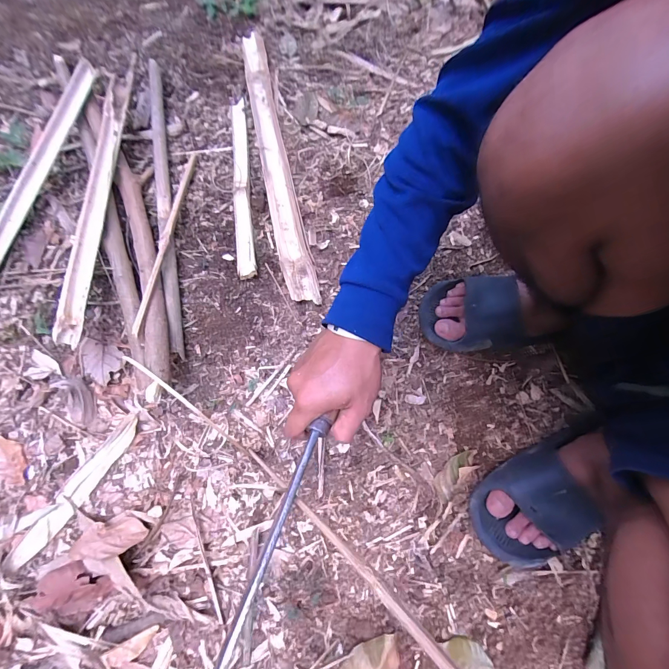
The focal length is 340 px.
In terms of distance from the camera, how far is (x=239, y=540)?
17.52 inches

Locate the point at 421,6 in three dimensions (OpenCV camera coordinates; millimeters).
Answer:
(191, -717, 745)

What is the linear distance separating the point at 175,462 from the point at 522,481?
46.9cm

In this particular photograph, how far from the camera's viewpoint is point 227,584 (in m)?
0.433

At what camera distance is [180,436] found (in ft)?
1.583

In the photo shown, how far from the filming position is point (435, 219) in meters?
0.309

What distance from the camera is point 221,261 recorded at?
0.540 metres

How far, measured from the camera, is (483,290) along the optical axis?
51.8 cm

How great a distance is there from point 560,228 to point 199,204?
0.536 metres

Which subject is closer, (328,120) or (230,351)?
(230,351)

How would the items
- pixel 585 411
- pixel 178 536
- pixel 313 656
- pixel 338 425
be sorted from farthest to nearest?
1. pixel 585 411
2. pixel 178 536
3. pixel 313 656
4. pixel 338 425

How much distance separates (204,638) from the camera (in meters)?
0.415

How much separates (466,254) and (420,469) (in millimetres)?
354

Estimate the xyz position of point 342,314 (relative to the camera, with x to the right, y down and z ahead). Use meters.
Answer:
(0.008, -0.018, 0.320)

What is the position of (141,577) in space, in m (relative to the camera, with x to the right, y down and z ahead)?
(-0.248, 0.314, 0.439)

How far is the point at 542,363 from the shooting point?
0.525 m

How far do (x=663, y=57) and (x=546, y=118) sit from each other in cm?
4.3

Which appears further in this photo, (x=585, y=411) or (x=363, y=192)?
(x=363, y=192)

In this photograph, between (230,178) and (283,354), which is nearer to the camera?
(283,354)

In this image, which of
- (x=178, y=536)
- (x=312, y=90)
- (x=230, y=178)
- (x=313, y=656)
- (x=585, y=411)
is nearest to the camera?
(x=313, y=656)

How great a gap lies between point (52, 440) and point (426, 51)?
976 mm

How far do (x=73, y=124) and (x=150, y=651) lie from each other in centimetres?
81.8

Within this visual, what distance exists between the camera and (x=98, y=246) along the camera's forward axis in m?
0.486
